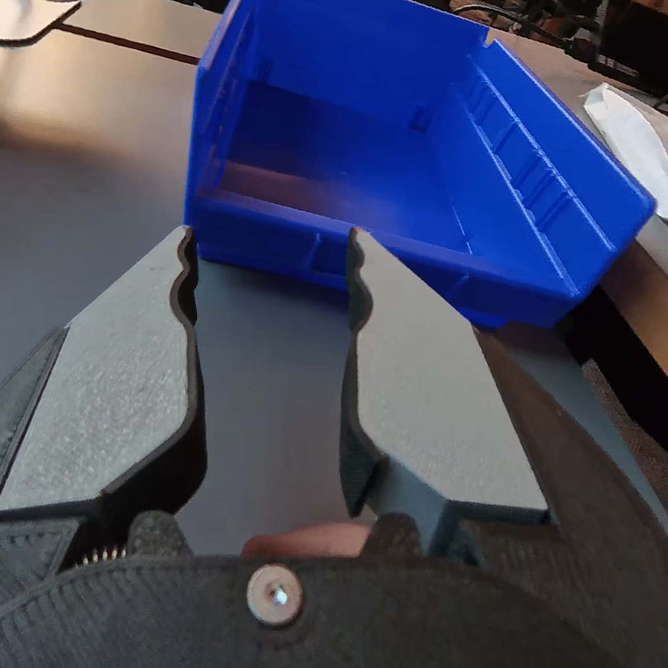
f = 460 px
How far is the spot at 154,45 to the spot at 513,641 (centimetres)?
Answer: 49.9 centimetres.
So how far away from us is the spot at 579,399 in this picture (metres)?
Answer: 0.285 metres.
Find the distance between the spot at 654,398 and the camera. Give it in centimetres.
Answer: 29.0 centimetres.
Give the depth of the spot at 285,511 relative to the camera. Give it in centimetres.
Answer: 18.2 centimetres.
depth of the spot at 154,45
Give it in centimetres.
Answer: 39.3 centimetres.
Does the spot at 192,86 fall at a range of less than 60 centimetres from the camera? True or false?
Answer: True.
